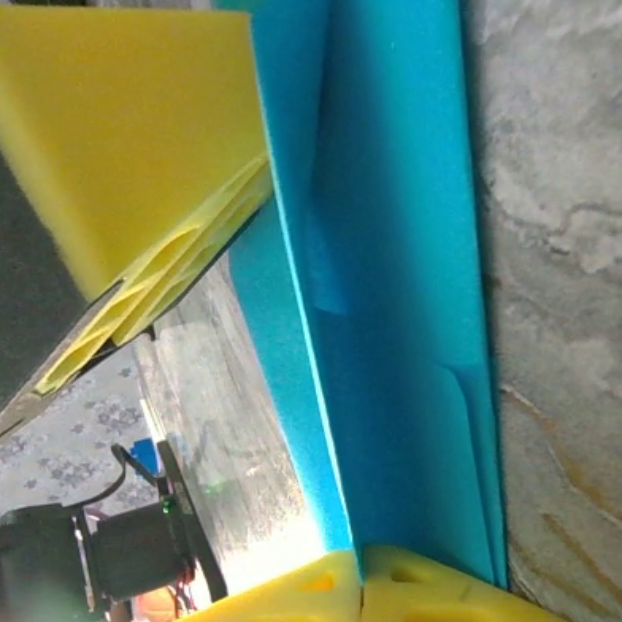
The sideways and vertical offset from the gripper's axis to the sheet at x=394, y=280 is 0.004 meters right and 0.045 meters up.
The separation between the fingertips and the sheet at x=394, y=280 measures 0.046 meters.
